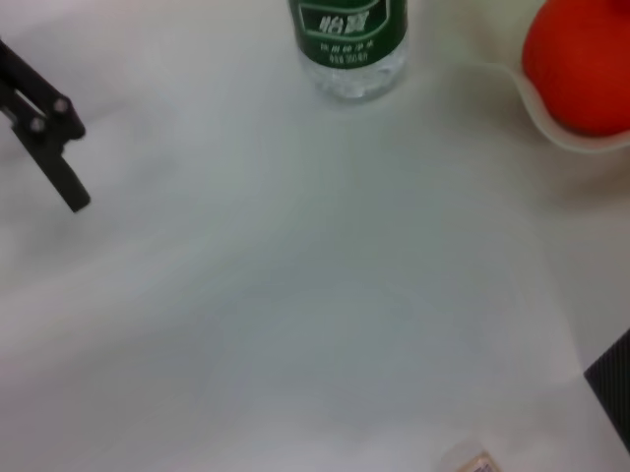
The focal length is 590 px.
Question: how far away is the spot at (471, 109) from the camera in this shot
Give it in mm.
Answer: From the lens, the spot at (471, 109) is about 321 millimetres away.

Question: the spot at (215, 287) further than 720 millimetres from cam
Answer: No.

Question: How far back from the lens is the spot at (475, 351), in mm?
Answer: The camera is separated from the spot at (475, 351) by 262 millimetres.

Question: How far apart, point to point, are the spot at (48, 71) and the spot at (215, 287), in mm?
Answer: In the real scene, the spot at (48, 71) and the spot at (215, 287) are separated by 194 millimetres, point to point.

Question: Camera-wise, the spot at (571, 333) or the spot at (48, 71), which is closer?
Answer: The nearer to the camera, of the spot at (571, 333) and the spot at (48, 71), is the spot at (571, 333).

